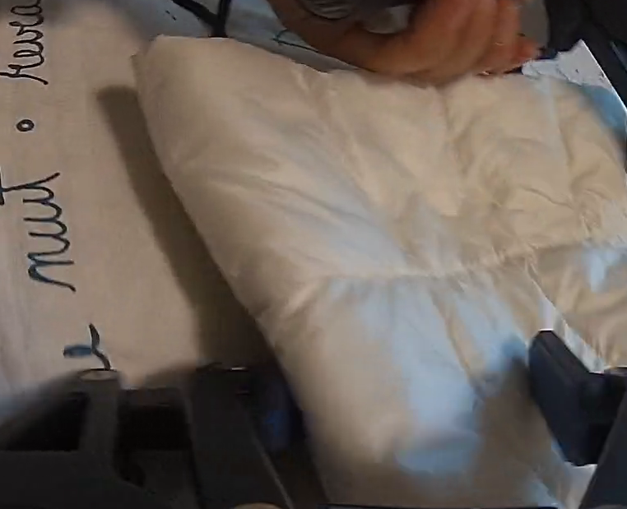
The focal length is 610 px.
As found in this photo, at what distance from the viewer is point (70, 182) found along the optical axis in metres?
0.151

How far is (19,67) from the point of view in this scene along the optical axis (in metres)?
0.166

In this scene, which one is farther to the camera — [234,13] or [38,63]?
[234,13]

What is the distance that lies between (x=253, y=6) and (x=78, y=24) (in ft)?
0.317

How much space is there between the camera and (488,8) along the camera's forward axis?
18.6 centimetres

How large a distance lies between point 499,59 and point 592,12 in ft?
0.171

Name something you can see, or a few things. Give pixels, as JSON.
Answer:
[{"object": "cream padded garment", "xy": [414, 207]}]

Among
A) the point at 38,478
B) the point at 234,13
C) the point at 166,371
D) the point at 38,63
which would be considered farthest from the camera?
the point at 234,13

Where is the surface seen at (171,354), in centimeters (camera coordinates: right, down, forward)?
(-3.3, 2.3, 13.8)

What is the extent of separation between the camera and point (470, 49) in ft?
0.634

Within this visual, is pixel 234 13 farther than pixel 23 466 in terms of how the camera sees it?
Yes

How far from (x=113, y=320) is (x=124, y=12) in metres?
0.132

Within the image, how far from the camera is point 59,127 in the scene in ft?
0.529

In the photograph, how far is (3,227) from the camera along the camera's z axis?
132mm

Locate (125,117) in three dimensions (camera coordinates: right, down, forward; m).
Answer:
(-0.058, -0.040, 0.178)

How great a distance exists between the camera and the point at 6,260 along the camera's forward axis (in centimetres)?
12.8

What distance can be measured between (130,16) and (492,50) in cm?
13.5

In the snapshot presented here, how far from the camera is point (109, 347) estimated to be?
131 millimetres
